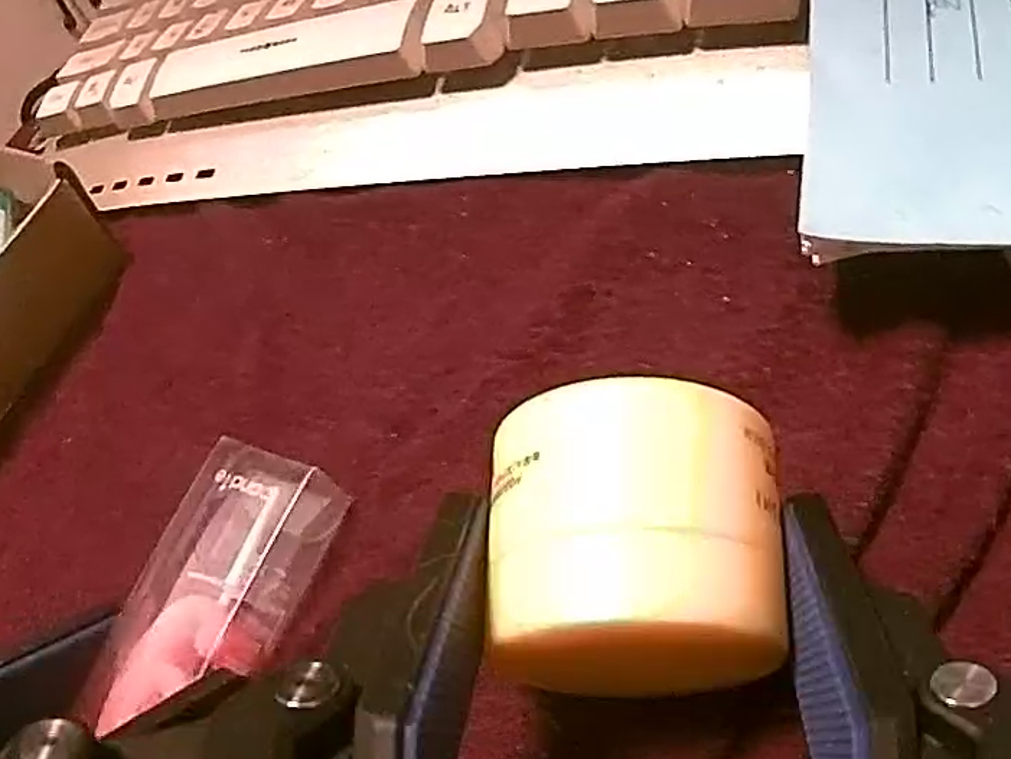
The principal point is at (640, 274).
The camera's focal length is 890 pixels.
- How is the pale yellow round jar positioned relative to the camera? Give its x, y, z in millimetres, where the axes are x right, y down, z forward.
= (0, 31, 101)
- Relative to the camera, where is the blue folder? Axes are x right, y down, z forward; units are millimetres.
= (54, -36, 152)
